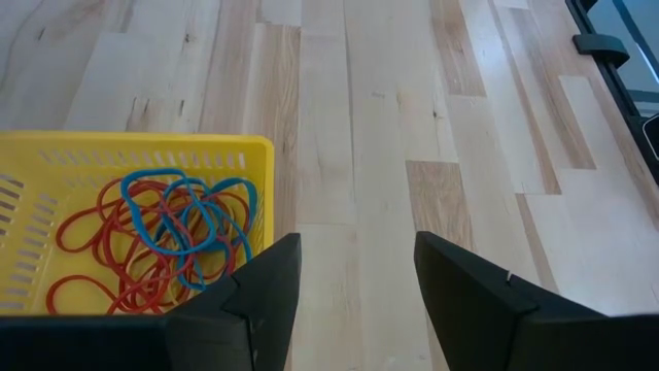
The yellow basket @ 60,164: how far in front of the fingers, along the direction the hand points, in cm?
approx. 9.5 centimeters

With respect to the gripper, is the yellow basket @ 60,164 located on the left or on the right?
left

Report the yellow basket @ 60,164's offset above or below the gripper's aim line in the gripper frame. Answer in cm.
up 0.1 centimeters

